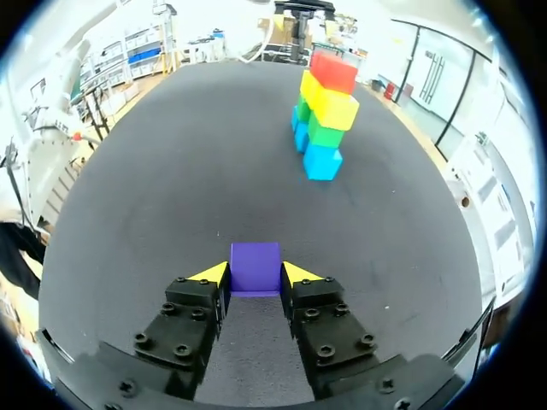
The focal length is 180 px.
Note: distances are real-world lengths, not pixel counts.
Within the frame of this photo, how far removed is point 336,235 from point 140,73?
537.7 cm

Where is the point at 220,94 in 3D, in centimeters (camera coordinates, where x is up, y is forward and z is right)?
(20.6, 30.7, -8.1)

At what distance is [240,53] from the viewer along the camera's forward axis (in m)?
2.920

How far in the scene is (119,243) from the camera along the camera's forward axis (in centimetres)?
12.7

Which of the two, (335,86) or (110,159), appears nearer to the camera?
(335,86)

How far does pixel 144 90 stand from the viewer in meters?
2.460

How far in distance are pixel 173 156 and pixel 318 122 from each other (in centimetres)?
16.6

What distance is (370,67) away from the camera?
10.052 ft

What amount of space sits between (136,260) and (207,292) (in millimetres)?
103

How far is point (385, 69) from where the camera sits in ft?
9.402

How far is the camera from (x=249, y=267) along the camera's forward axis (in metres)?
0.094

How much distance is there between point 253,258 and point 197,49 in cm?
399.7

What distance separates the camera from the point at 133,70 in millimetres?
2854

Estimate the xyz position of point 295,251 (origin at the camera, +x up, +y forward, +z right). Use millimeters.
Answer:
(-42, 140, 27)

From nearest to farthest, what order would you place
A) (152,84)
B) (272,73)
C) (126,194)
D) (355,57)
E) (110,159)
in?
(126,194) < (110,159) < (272,73) < (152,84) < (355,57)

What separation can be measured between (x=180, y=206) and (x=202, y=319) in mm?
121

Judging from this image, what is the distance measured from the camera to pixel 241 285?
90mm

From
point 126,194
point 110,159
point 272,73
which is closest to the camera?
point 126,194

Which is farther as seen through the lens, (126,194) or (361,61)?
(361,61)

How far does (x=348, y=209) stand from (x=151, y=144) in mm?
257

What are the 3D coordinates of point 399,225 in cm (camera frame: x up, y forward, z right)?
(-2.9, 15.9, 15.4)

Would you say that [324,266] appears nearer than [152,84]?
Yes

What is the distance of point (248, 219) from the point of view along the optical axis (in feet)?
0.505
